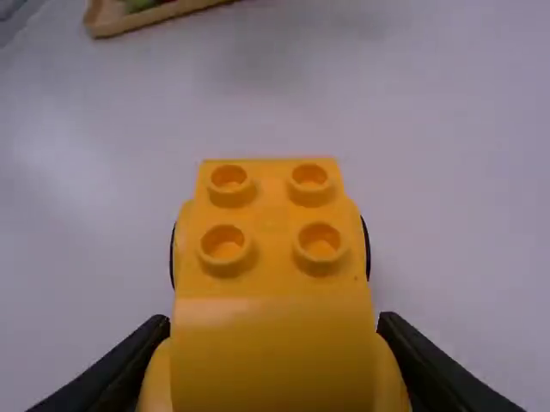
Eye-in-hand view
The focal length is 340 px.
<question>How much farther away does pixel <131, 249> sit than the yellow car at <271, 267>, in cm? No need to be exact.</question>
<answer>11 cm.</answer>
<question>How much farther away does pixel <239, 65> sit than pixel <168, 130>, in cm? No need to be exact.</question>
<answer>4 cm.</answer>
<question>How much farther away does pixel <313, 128> sit than pixel <220, 212>, in cm? No need to be exact.</question>
<answer>13 cm.</answer>
<question>I'm trying to tell which is farther from the camera, pixel <125, 359> or pixel <39, 330>.</question>
<answer>Pixel <39, 330>.</answer>
<question>Could you tell me how far apart pixel <125, 359> and pixel <220, 212> really are, in cm? No need to be exact.</question>
<answer>3 cm.</answer>
